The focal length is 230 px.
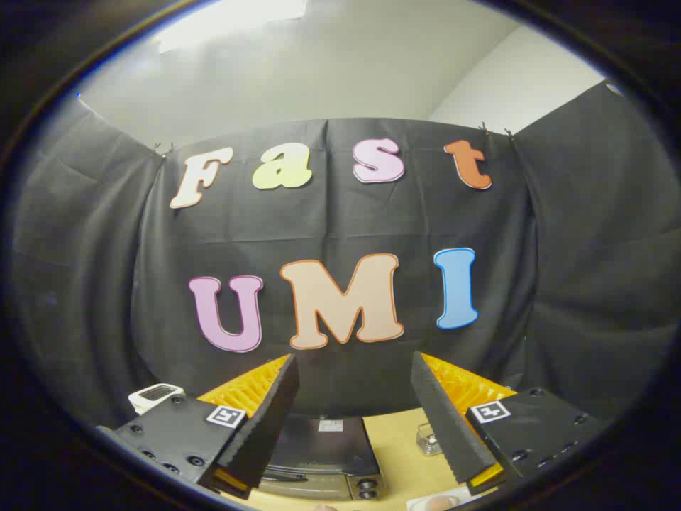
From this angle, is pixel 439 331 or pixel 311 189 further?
pixel 311 189

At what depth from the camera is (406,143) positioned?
2.751ft

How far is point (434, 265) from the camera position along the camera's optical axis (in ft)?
2.348

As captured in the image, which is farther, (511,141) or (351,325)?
(511,141)

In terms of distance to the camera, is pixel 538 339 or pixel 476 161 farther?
pixel 476 161

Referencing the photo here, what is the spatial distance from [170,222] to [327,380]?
94.9 cm

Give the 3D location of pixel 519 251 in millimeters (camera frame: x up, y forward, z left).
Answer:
(26, 713, -696)

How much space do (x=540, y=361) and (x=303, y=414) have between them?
0.948 meters

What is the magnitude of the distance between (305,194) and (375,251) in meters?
0.337

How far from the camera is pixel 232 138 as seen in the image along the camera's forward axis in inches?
35.21

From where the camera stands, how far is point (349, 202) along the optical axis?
0.774 meters

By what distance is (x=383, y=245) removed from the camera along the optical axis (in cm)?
73.2

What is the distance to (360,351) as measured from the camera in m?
0.664

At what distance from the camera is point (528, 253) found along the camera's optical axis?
2.360 ft

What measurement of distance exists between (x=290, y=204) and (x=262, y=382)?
2.471 ft

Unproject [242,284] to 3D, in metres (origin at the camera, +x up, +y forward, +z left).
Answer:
(-0.106, 0.720, 0.328)

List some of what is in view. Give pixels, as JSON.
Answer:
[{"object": "light wooden worktop", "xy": [395, 454]}, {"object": "dark metal toaster oven", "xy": [323, 454]}]

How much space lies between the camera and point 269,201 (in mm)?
796
